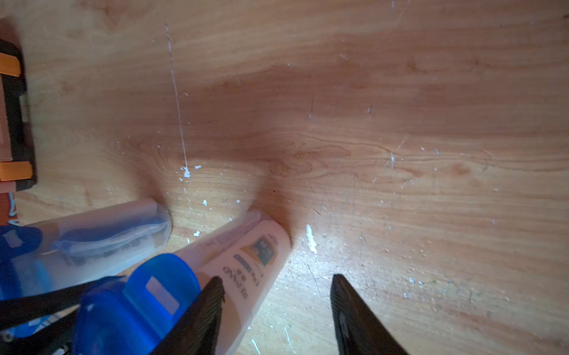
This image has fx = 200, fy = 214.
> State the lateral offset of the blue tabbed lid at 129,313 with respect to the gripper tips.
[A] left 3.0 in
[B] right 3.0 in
[A] left 3.0 in
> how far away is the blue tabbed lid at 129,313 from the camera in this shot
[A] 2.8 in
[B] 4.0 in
[B] 4.0 in
